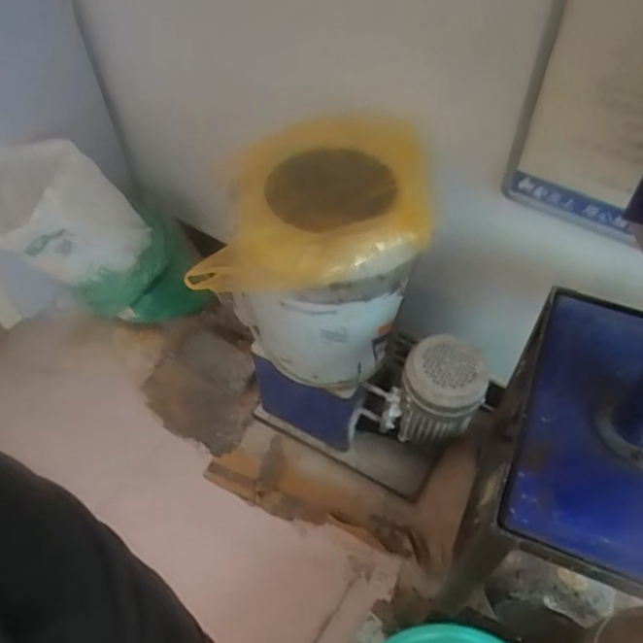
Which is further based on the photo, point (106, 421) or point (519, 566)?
point (106, 421)

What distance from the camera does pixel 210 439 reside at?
1.71m

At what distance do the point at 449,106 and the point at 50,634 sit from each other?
90.7cm

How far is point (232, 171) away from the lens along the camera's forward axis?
1.12 m

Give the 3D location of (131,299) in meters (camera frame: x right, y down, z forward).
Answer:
(-0.568, -0.065, 1.696)

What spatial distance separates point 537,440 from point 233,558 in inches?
37.26

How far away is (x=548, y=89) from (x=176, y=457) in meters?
1.29

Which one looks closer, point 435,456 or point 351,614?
point 351,614

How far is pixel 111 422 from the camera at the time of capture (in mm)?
1664

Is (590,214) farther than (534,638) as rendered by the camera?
No

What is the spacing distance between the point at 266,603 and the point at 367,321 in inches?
30.45

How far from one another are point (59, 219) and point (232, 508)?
0.84 metres

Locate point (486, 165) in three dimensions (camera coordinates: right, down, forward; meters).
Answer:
(0.308, -0.291, 1.059)

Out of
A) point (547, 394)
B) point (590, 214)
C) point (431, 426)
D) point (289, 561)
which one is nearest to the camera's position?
point (547, 394)

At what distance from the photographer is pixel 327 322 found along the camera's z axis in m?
1.02

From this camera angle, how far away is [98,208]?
1311 millimetres

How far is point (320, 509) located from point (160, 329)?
769 mm

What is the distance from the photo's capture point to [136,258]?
175.7 cm

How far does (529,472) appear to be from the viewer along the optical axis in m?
0.76

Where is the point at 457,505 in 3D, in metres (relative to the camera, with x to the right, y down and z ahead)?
(0.328, 0.443, 1.363)

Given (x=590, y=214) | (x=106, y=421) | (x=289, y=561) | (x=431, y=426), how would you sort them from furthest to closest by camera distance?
(x=106, y=421)
(x=289, y=561)
(x=431, y=426)
(x=590, y=214)

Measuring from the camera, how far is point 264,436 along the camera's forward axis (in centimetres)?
158.8

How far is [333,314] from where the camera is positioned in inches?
39.23
